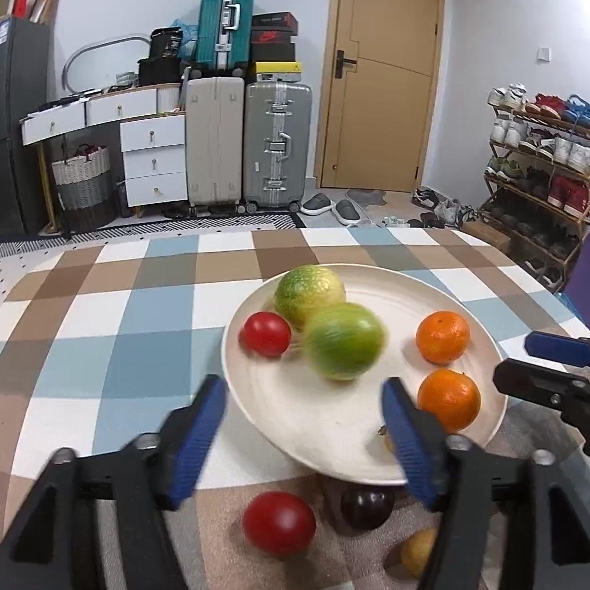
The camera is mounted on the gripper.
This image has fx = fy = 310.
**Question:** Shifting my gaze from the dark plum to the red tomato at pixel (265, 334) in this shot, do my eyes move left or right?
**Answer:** Left

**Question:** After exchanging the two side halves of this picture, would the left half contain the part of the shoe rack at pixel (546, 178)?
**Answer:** Yes

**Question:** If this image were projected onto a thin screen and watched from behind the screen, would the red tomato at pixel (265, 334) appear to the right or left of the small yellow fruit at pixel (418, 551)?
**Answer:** Right

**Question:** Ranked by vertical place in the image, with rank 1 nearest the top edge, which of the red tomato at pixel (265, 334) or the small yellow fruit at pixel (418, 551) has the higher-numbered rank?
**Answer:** The small yellow fruit

